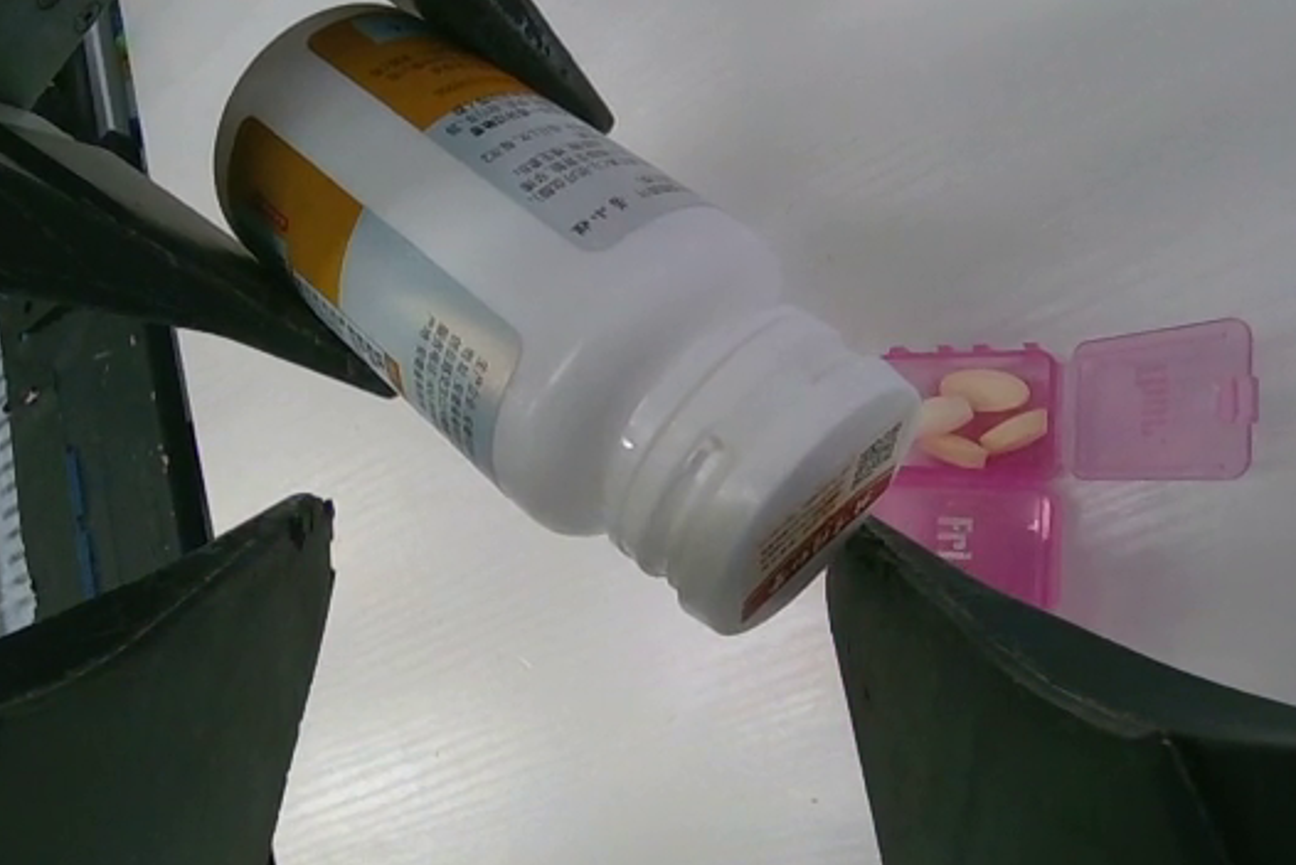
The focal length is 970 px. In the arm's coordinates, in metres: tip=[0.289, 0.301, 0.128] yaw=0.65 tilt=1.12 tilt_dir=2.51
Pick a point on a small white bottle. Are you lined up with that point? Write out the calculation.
Small white bottle: pixel (585, 324)
Where the gripper would land if it went straight down: (803, 546)
Offset right in the image ~ 0.022 m, after correcting for the viewing angle (in raw pixels, the point is left of the landing spot)
Offset up in the image ~ 0.021 m
Image right, in the arm's axes = (cos(yaw), sin(yaw)) = (cos(0.65), sin(0.65)) = (0.796, 0.605)
Image up, in the arm's axes = (-sin(yaw), cos(yaw)) = (-0.605, 0.796)
Move = offset right * image right + offset up * image up = 0.022 * (0.796, 0.605) + 0.021 * (-0.605, 0.796) = (0.005, 0.030) m
Goal = tip + move = (0.289, 0.301) + (0.005, 0.030) = (0.294, 0.331) m
Length of the move = sqrt(0.005**2 + 0.030**2) = 0.030 m
Lined up (within 0.02 m)? 0.030 >= 0.02, so no
